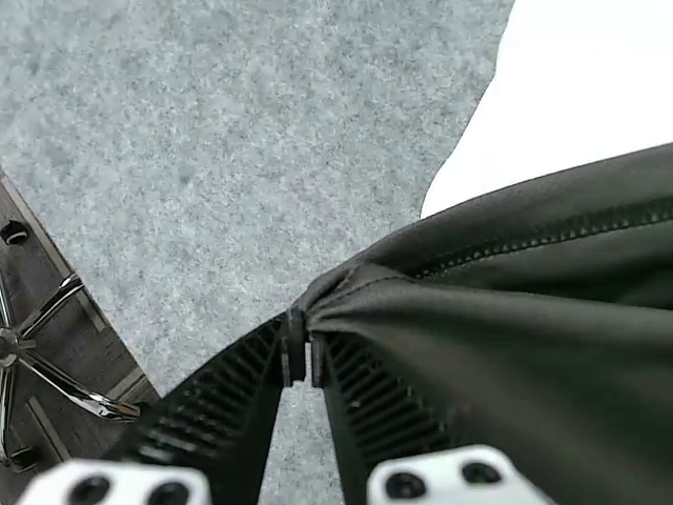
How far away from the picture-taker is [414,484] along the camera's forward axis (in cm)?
7.3

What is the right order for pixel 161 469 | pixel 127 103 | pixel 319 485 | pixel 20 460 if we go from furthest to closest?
pixel 20 460 → pixel 127 103 → pixel 319 485 → pixel 161 469

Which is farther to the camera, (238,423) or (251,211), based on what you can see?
(251,211)

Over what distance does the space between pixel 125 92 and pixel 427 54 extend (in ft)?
0.590

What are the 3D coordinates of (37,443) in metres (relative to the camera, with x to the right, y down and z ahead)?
(-0.859, 0.586, 1.429)

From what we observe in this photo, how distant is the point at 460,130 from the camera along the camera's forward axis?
0.224 metres

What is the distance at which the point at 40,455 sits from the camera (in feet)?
4.666

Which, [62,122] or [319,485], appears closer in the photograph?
[319,485]

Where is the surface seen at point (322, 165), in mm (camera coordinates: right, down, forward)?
(-1, -41, 244)

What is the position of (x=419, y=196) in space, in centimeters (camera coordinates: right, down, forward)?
(4.5, -2.4, 22.7)

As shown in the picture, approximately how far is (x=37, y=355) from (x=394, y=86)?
153.9cm

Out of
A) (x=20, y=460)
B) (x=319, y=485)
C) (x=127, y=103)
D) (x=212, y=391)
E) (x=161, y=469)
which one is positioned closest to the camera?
(x=161, y=469)

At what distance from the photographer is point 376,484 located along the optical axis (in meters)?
0.070

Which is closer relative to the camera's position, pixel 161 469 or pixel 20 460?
pixel 161 469

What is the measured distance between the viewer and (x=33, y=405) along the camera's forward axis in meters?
1.432

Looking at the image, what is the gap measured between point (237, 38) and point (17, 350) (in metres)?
1.482

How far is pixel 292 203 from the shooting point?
0.811ft

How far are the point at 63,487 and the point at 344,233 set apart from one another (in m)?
0.179

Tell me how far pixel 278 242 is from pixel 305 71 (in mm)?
91

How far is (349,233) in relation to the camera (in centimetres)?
23.6

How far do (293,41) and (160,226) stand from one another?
0.126 meters

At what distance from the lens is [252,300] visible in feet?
0.821

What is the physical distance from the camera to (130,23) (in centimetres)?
29.2
